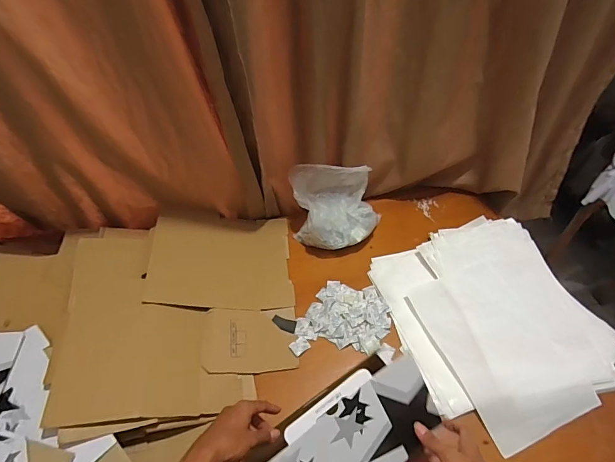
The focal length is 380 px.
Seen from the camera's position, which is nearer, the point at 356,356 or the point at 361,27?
the point at 361,27

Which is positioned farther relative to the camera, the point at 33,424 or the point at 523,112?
the point at 523,112

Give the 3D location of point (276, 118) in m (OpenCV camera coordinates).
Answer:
(-0.064, -0.241, 0.813)

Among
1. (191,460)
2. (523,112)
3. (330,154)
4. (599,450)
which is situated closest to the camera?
(191,460)

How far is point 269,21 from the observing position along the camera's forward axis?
65.5 cm

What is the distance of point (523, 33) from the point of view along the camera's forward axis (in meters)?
0.656

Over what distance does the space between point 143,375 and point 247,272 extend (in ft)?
0.952

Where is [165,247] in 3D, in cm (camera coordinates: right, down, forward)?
(-31.6, 3.6, 86.9)

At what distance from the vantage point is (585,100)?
84.9 centimetres

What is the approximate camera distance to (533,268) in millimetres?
840

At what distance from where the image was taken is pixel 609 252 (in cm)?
169.8

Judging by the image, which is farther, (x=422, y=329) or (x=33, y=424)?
(x=422, y=329)

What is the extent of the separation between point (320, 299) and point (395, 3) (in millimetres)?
597

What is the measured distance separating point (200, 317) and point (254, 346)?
4.99 inches

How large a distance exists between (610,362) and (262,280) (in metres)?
0.722

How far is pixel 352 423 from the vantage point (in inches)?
20.38

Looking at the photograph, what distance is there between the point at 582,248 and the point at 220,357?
1853mm

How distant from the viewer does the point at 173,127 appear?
0.729 meters

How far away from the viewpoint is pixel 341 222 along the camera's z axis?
912 millimetres

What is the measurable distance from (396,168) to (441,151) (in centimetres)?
11.7

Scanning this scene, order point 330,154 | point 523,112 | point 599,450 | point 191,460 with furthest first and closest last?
point 330,154
point 523,112
point 599,450
point 191,460

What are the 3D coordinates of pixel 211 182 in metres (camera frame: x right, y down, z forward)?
(-0.214, -0.109, 0.863)

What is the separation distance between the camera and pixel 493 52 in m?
0.735
